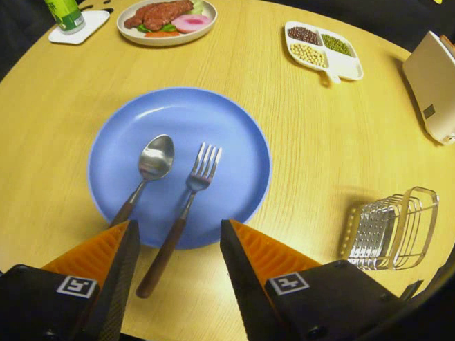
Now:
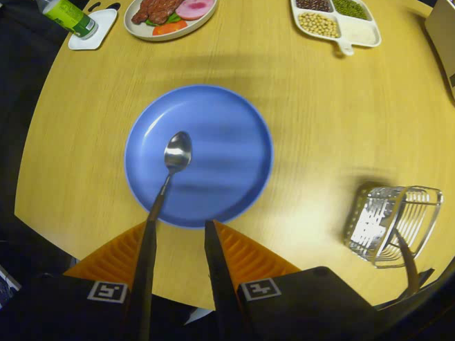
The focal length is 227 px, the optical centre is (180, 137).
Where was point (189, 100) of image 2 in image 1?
[178, 102]
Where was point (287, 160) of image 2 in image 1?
[277, 177]
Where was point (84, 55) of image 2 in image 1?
[62, 49]
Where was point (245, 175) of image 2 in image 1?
[238, 185]
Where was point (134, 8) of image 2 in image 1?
[129, 13]
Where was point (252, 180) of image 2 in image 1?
[247, 191]
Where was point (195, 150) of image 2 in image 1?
[177, 156]
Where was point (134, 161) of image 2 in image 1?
[101, 161]
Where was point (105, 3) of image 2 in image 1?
[98, 6]
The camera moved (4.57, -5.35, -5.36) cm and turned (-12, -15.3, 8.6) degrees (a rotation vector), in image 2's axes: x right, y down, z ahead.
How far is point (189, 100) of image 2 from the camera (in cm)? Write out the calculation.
Same point in image 1: (178, 102)
Lens distortion: too large to triangulate
Depth ~ 32.6 cm
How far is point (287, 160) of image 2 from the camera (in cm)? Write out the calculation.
Same point in image 1: (277, 177)
Lens distortion: too large to triangulate
Depth ~ 26.9 cm
